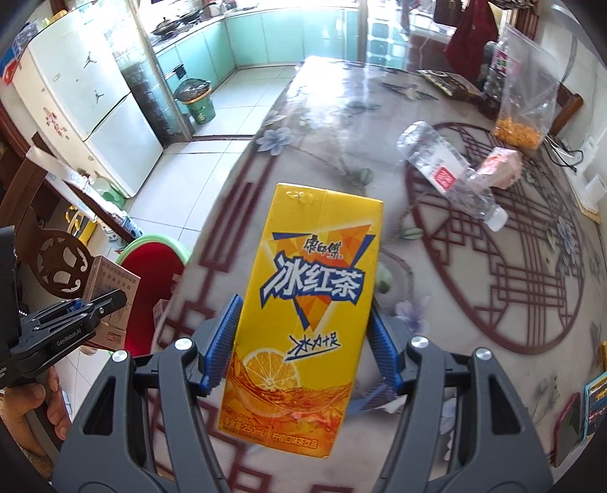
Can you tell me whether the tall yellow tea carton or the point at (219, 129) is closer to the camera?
tall yellow tea carton
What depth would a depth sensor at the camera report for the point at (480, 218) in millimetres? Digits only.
236
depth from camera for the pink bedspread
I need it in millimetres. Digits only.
not in the image
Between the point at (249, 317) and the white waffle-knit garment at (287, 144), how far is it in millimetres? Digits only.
white waffle-knit garment not found
